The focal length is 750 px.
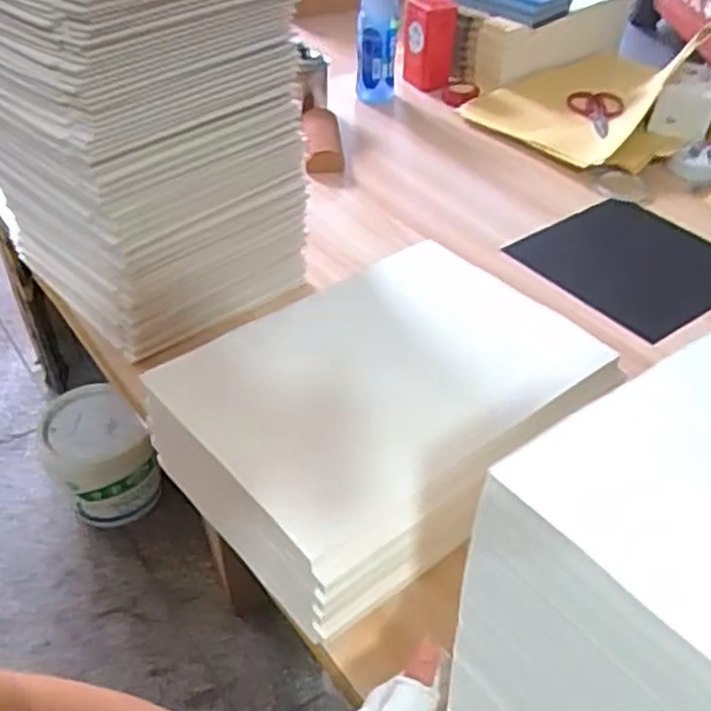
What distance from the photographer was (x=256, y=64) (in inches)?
31.31

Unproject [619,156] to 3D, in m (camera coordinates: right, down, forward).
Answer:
(0.398, -0.297, 1.183)

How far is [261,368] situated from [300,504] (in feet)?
0.538

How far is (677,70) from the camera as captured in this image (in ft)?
4.130

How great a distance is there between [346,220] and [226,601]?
0.846m

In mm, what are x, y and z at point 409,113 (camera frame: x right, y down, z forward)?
(93, -419, 1369)

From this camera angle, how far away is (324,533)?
563 millimetres

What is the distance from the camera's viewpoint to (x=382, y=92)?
1376 mm

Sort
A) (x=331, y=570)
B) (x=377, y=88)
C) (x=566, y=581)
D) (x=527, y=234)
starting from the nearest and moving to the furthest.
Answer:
(x=566, y=581) < (x=331, y=570) < (x=527, y=234) < (x=377, y=88)

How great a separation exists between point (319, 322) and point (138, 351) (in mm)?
237

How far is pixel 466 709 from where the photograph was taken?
0.446 m

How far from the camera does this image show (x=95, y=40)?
65.6 centimetres

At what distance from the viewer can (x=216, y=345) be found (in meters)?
0.721

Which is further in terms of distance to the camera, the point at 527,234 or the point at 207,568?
the point at 207,568

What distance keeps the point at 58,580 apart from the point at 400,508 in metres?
1.192

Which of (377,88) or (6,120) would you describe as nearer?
(6,120)

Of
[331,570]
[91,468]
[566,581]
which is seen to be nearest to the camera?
[566,581]

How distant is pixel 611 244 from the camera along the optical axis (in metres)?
1.126

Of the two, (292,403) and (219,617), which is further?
(219,617)

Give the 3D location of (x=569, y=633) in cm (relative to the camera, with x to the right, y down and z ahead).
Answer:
(8.9, 11.6, 30.7)

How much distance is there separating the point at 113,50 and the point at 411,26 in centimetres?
81.8

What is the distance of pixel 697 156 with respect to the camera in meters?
1.210

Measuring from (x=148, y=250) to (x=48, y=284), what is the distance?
0.235 meters
